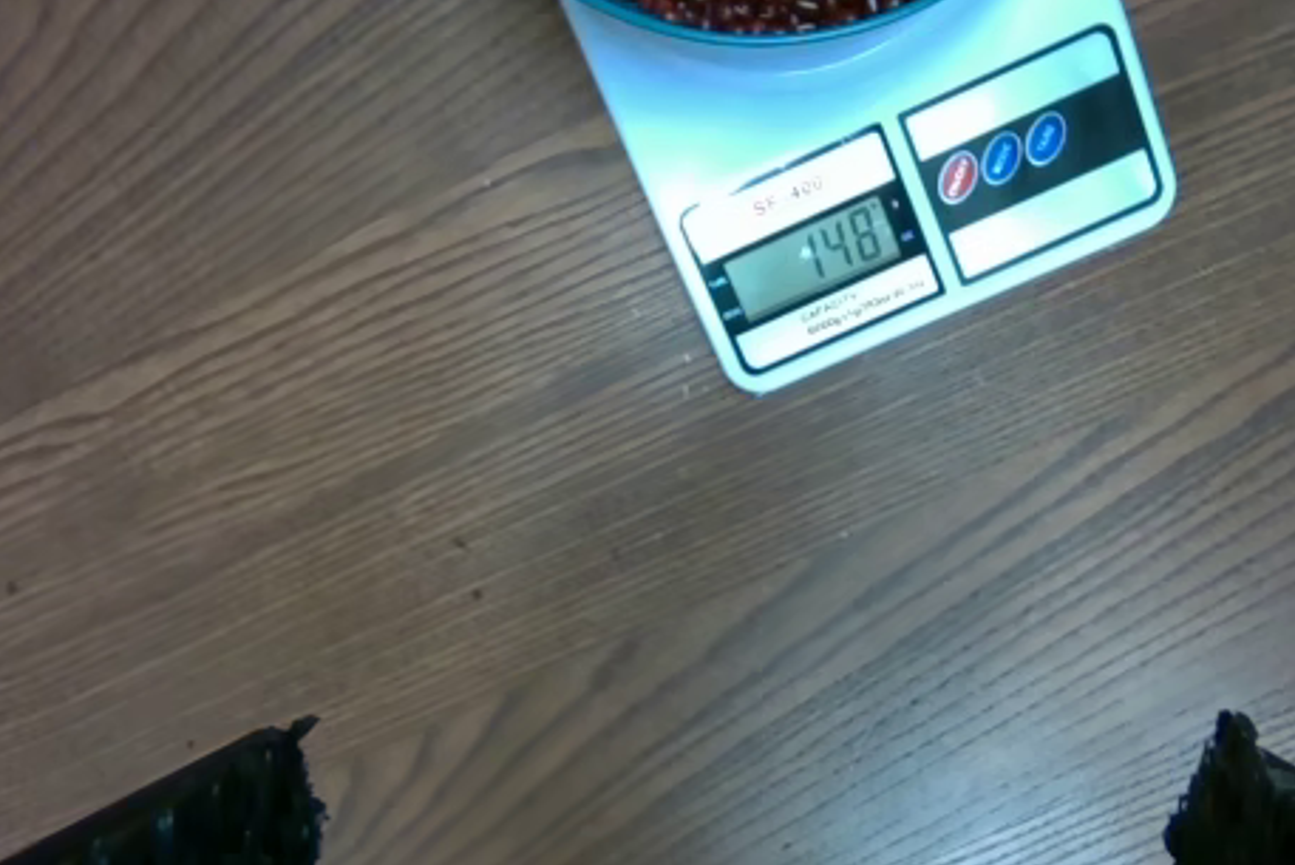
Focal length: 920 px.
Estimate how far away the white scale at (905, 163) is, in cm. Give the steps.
Physical size ≈ 15.3 cm
Opposite edges: (651, 203), (1120, 2)
Size in pixels = √((1120 - 651)² + (203 - 2)²) = 510 px
Depth = focal length · physical size / size in pixels = 920 · 15.3 / 510 = 27.6 cm
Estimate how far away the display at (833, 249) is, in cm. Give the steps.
Physical size ≈ 5.1 cm
Opposite edges: (736, 291), (888, 226)
Size in pixels = √((888 - 736)² + (291 - 226)²) = 165 px
Depth = focal length · physical size / size in pixels = 920 · 5.1 / 165 = 28.4 cm
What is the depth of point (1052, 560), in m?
0.315
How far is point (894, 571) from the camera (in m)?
0.318
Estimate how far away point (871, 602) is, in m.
0.319
